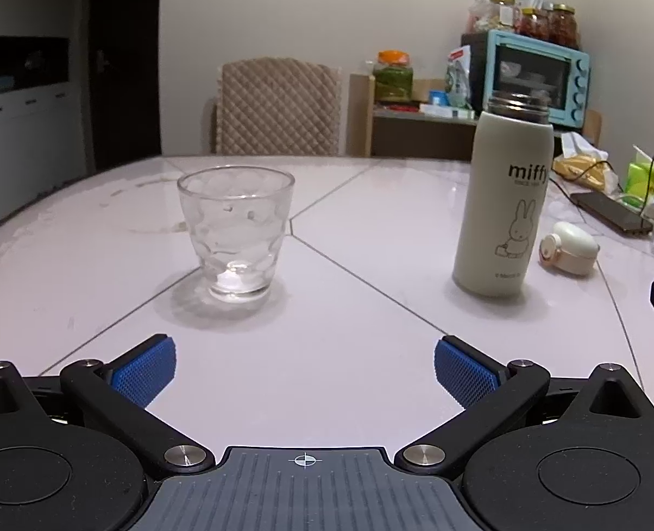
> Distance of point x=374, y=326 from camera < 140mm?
no
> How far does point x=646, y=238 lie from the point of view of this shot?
approx. 476mm
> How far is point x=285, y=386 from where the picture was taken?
approx. 232mm
